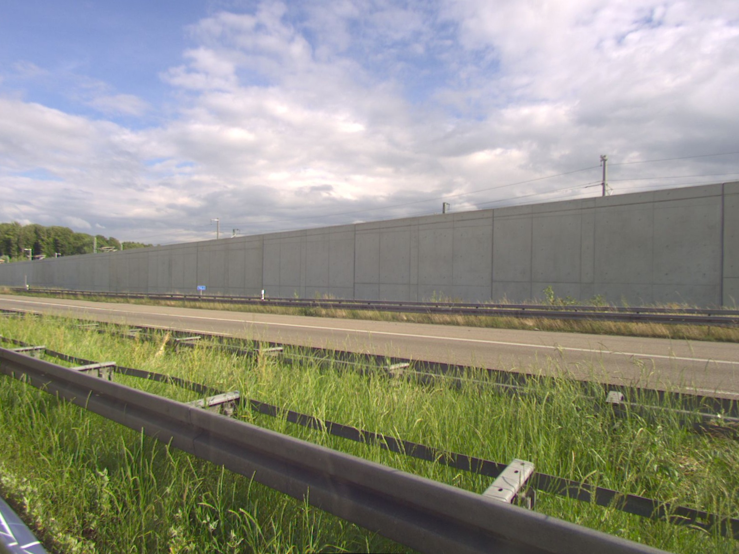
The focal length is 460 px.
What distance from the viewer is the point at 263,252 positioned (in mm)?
37947

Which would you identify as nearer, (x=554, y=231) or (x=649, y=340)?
(x=649, y=340)

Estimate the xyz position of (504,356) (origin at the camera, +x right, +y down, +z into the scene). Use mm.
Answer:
(3065, 1758, 10540)

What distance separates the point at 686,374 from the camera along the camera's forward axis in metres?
8.44

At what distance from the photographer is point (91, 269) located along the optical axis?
59.9 m

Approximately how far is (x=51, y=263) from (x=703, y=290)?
263 feet

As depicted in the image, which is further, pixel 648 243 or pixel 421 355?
pixel 648 243

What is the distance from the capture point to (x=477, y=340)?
13.8m

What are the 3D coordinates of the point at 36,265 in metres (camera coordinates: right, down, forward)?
(-54.77, -1.90, 74.34)

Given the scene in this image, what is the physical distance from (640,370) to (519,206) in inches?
670

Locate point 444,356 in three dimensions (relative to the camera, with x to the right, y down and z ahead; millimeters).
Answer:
(1705, 1756, 10548)

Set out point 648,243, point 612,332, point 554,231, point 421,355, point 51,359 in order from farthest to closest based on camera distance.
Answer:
point 554,231, point 648,243, point 612,332, point 421,355, point 51,359

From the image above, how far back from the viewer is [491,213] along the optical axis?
2564 centimetres

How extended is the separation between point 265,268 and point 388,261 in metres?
12.4

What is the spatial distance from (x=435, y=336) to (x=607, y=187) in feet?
115

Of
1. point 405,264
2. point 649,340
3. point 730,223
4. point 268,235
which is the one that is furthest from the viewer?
point 268,235

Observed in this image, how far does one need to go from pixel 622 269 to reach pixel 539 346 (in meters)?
11.7

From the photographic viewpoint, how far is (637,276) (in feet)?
69.9

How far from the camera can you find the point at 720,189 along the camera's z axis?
1949cm

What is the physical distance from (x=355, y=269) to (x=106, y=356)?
82.4 ft

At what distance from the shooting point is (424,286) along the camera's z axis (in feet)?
92.5

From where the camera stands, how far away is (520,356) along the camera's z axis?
1055cm

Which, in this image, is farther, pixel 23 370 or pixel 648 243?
pixel 648 243
